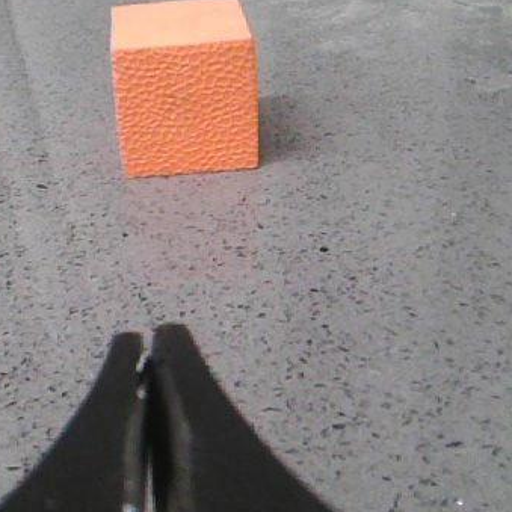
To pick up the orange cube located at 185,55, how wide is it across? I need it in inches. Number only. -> 2.3
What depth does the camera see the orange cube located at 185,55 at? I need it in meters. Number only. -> 0.298
